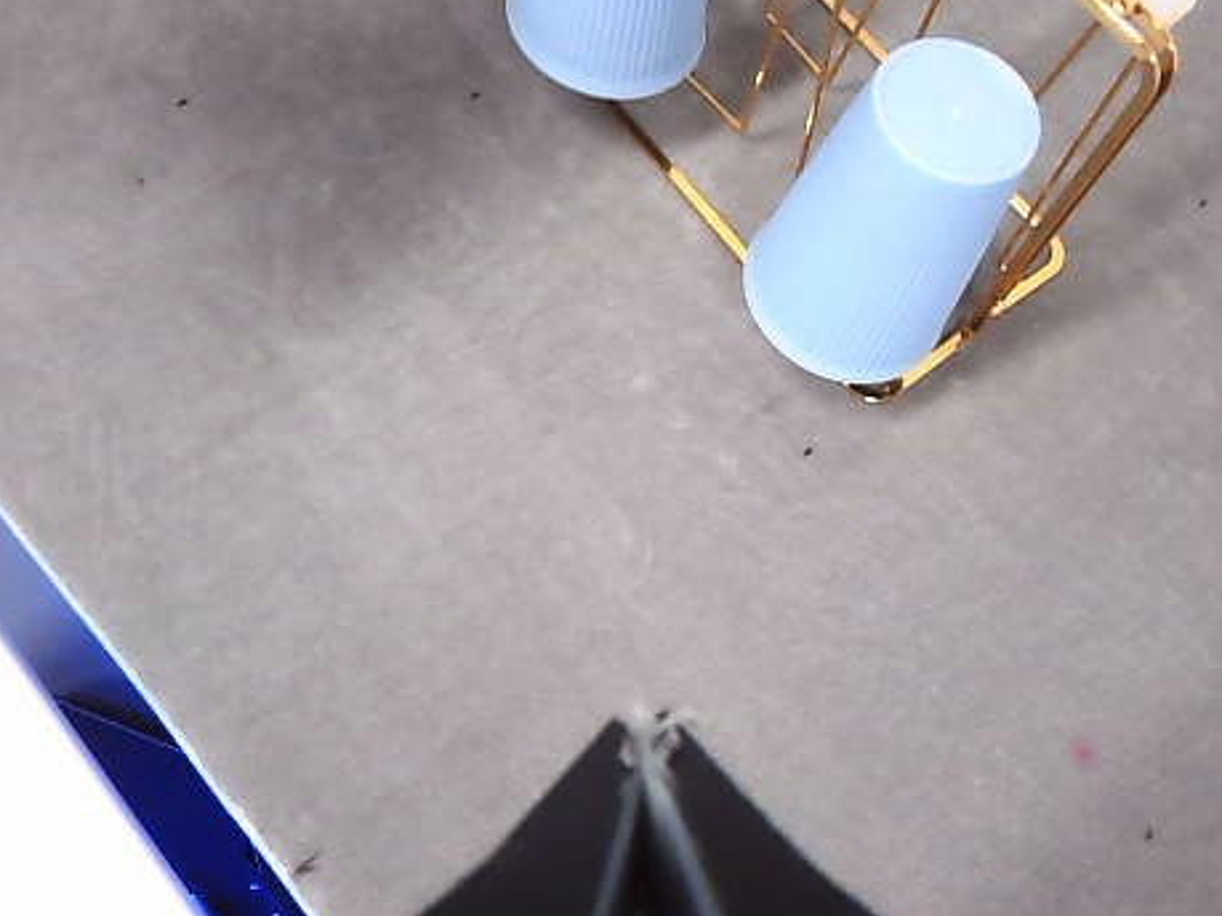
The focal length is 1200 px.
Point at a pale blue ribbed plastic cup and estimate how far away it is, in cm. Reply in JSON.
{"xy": [866, 254], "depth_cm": 39.8}
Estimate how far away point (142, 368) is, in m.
0.462
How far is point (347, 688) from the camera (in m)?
0.434
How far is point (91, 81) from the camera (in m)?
0.500
